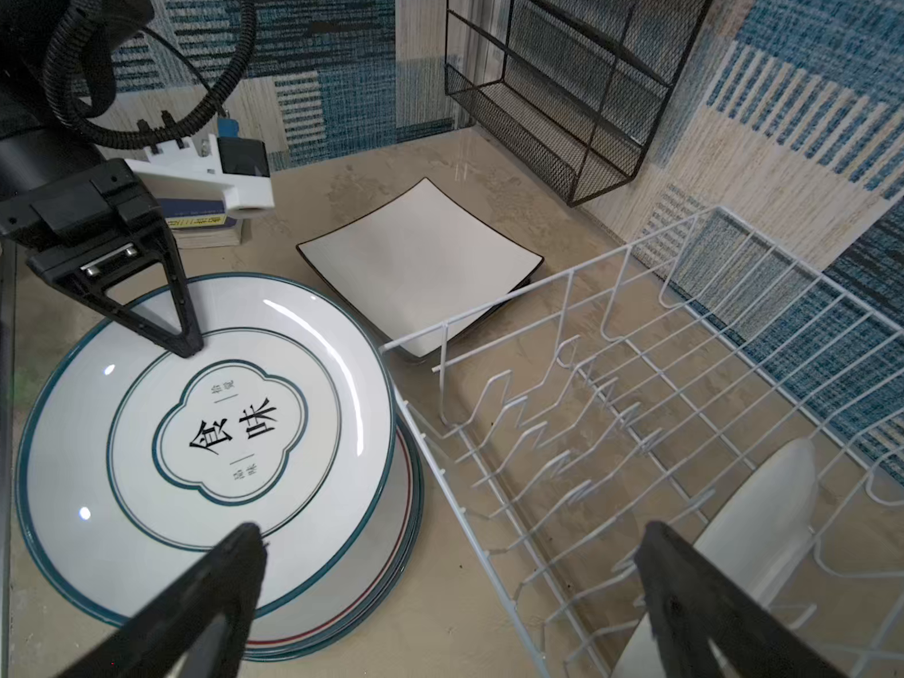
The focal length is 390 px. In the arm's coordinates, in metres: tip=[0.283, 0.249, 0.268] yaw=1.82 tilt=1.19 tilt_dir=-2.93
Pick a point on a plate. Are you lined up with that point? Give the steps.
Plate: at (166, 447)
Where the gripper would land if lowered vertically: (412, 643)
Gap right in the picture ≈ -0.160 m
Gap up in the picture ≈ 0.083 m
Picture right, in the arm's axes = (cos(yaw), sin(yaw)) = (cos(1.82), sin(1.82)) = (-0.247, 0.969)
Picture up, in the arm's axes = (-sin(yaw), cos(yaw)) = (-0.969, -0.247)
Move = gap right * picture right + gap up * picture up = -0.160 * (-0.247, 0.969) + 0.083 * (-0.969, -0.247) = (-0.041, -0.176) m
Goal = tip + move = (0.283, 0.249) + (-0.041, -0.176) = (0.242, 0.073) m
Distance to move = sqrt((-0.041)^2 + (-0.176)^2) = 0.181 m
Lined up (within 0.02 m)? 0.181 >= 0.02, so no
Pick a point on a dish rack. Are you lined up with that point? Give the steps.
Dish rack: at (602, 411)
Where the gripper would land if lowered vertically: (412, 643)
Gap right in the picture ≈ 0.189 m
Gap up in the picture ≈ 0.184 m
Picture right, in the arm's axes = (cos(yaw), sin(yaw)) = (cos(1.82), sin(1.82)) = (-0.247, 0.969)
Picture up, in the arm's axes = (-sin(yaw), cos(yaw)) = (-0.969, -0.247)
Move = gap right * picture right + gap up * picture up = 0.189 * (-0.247, 0.969) + 0.184 * (-0.969, -0.247) = (-0.225, 0.138) m
Goal = tip + move = (0.283, 0.249) + (-0.225, 0.138) = (0.058, 0.387) m
Distance to move = sqrt((-0.225)^2 + 0.138^2) = 0.264 m
Lined up (within 0.02 m)? 0.264 >= 0.02, so no
